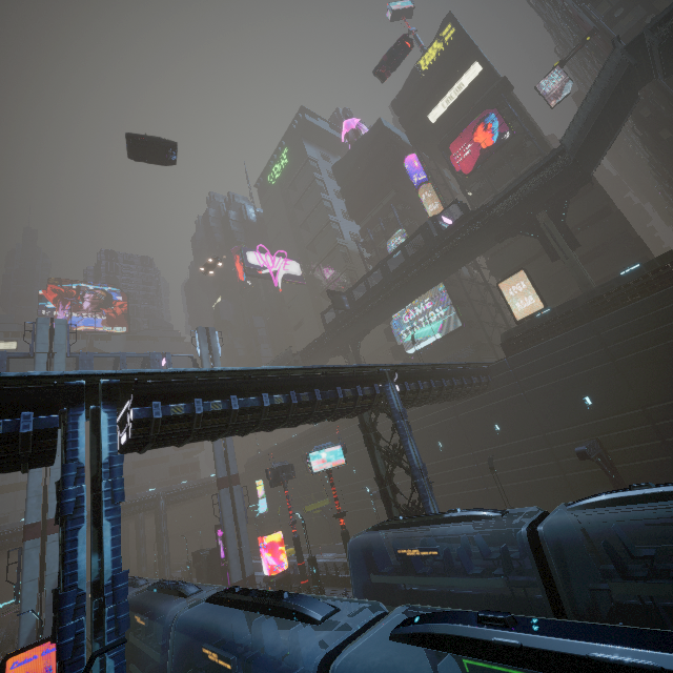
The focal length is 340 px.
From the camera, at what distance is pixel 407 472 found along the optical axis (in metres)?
17.5

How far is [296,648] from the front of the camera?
8.34 meters

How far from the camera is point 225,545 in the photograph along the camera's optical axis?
33.4 m

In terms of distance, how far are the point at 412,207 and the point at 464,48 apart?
1932 cm

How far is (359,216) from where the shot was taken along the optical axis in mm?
56531

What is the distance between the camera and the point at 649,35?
21016 mm

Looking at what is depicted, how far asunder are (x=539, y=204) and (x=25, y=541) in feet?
154

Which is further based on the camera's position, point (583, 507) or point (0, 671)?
point (0, 671)

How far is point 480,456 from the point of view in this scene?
91.1ft

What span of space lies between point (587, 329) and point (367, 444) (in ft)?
55.1

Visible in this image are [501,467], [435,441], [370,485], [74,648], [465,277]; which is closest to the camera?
[74,648]

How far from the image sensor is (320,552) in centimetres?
3784

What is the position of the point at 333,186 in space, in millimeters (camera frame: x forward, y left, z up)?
(75375, 589, 33565)

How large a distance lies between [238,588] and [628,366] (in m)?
24.5

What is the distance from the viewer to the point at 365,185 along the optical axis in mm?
54281

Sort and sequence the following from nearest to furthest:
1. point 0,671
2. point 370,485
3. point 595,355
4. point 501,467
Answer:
point 0,671 → point 595,355 → point 501,467 → point 370,485

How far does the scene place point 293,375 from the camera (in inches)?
589

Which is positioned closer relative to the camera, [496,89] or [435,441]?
[435,441]

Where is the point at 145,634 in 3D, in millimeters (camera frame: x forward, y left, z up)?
(13766, 7808, -12195)

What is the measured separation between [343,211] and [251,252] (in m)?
22.0

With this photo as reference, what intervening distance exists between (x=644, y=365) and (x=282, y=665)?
24333mm

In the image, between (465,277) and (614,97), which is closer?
(614,97)

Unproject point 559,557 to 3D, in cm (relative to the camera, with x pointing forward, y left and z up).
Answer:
(895, -594, -588)
